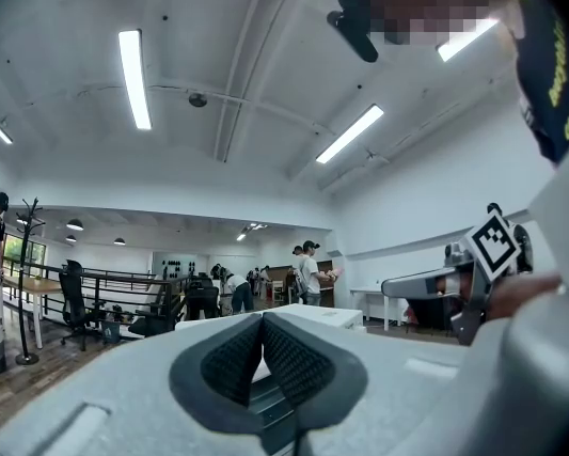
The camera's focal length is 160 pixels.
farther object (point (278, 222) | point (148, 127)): point (278, 222)
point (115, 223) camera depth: 3.2 meters
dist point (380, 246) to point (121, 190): 5.1 meters
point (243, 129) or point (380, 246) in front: point (243, 129)
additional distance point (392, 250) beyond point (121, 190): 0.9 meters
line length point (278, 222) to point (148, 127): 2.7 meters
